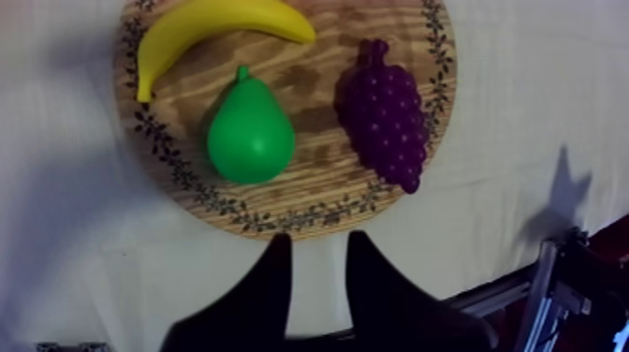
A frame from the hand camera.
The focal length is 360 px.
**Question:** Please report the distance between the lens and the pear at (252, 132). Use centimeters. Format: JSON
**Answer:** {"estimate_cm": 26.9}

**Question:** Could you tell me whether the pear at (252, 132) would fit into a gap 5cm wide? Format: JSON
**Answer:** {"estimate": false}

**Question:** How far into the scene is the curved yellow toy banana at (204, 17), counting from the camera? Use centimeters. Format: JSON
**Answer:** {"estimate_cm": 25.4}

